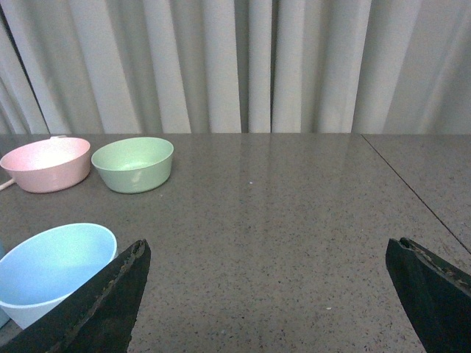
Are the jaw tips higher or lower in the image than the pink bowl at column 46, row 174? In the image, the jaw tips appear lower than the pink bowl at column 46, row 174.
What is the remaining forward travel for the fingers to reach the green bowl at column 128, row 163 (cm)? The green bowl at column 128, row 163 is 35.8 cm ahead.
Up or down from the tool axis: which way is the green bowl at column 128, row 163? It's down.
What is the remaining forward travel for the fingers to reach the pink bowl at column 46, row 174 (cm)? The pink bowl at column 46, row 174 is 27.7 cm ahead.
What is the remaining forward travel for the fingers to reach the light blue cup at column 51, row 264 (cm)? The light blue cup at column 51, row 264 is 9.3 cm ahead.
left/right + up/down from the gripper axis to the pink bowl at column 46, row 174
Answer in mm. Go 272 mm left and 126 mm down.
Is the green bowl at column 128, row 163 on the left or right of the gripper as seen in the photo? Looks like left.
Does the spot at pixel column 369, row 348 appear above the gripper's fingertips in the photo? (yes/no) No.
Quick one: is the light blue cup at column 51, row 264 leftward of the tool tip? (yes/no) Yes.
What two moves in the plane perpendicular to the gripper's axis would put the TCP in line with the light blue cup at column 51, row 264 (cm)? Shift 15.7 cm left and 10.7 cm down.
